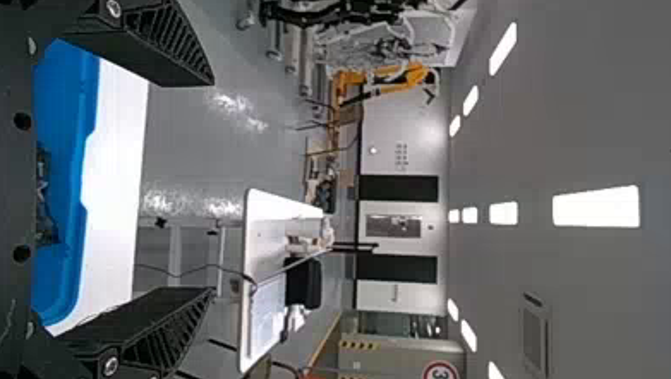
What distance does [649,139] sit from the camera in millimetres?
2185

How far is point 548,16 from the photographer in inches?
143.94

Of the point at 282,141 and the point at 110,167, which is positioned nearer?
the point at 110,167

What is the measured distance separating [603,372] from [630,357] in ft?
1.248

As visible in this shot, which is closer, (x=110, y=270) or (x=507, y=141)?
(x=110, y=270)

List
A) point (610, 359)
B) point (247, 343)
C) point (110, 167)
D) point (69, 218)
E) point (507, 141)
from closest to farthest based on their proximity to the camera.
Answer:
point (69, 218) < point (110, 167) < point (247, 343) < point (610, 359) < point (507, 141)

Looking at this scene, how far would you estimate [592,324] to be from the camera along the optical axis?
2.741 metres

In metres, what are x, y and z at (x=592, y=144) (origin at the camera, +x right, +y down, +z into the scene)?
(2.006, -0.349, 2.804)

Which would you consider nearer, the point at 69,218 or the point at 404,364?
the point at 69,218

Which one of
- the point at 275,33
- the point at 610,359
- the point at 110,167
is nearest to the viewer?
the point at 110,167

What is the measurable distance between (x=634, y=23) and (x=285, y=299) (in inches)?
110.21

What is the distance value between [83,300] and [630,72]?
10.165ft

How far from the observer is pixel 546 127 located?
11.954ft

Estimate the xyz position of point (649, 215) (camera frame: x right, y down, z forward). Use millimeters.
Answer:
(1905, 156, 2170)

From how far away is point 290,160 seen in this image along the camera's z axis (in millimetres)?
4099

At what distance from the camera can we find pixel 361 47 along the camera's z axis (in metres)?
4.263

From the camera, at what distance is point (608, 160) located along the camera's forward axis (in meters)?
2.600

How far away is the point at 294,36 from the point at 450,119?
16.996 feet

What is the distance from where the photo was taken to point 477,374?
19.706 ft

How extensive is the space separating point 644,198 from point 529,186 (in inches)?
72.45

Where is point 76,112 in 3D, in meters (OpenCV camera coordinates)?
(-0.285, -0.085, 0.415)

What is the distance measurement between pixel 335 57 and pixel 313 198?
1798 mm

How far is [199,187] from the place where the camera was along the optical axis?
234.9 centimetres
